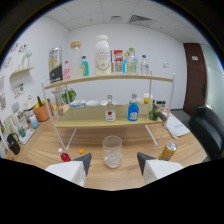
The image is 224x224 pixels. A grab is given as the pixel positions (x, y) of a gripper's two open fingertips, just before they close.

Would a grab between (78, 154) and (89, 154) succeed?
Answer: Yes

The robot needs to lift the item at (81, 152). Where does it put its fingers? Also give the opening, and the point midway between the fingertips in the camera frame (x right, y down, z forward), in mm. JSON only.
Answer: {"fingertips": [[78, 157], [88, 153]], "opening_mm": 40, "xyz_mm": [-108, 163, 289]}

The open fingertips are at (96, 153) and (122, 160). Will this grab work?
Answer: No

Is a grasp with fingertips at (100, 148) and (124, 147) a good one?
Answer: Yes

